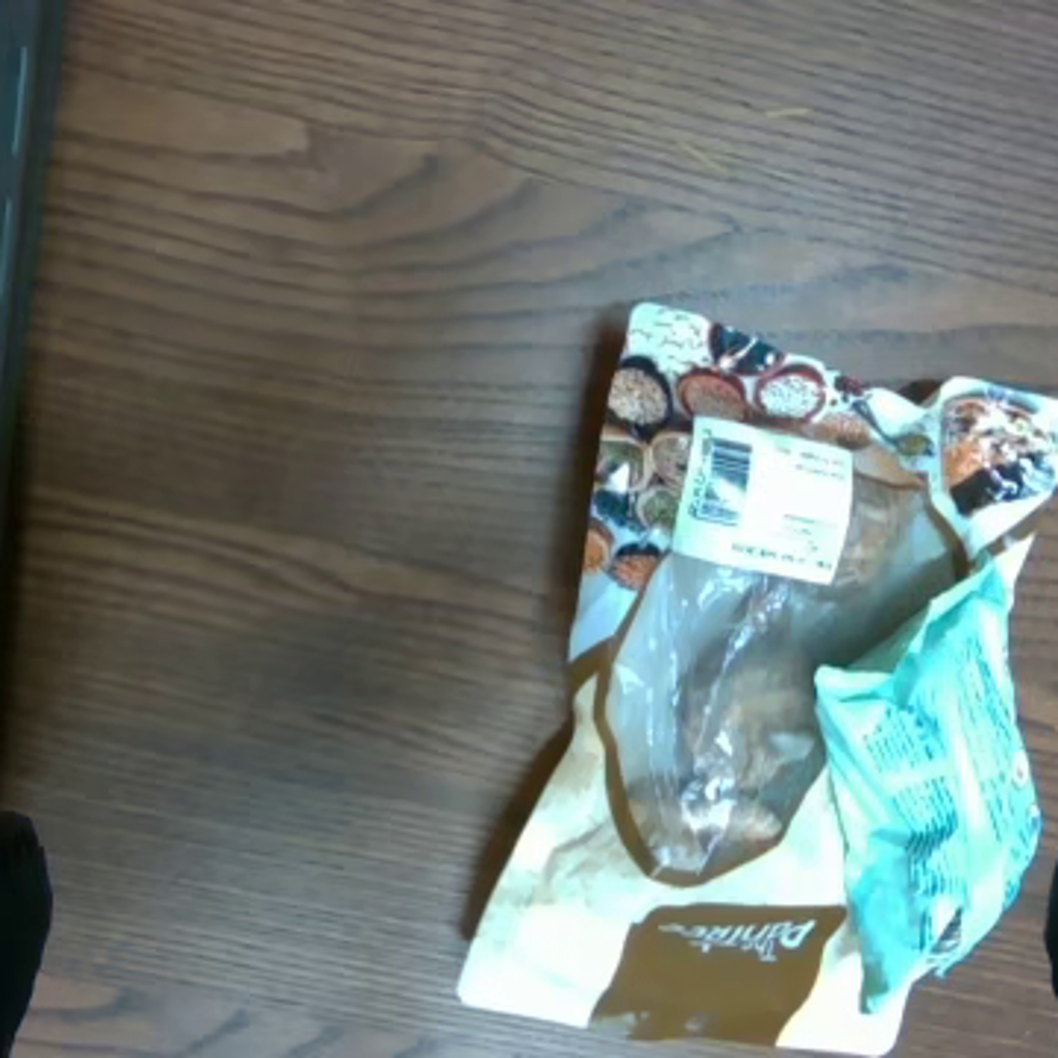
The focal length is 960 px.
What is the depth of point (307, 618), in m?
0.303
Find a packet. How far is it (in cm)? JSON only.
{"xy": [777, 847], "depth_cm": 29.3}
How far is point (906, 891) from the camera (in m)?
0.285
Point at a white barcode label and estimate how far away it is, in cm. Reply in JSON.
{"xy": [762, 515], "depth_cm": 27.5}
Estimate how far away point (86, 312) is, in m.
0.287
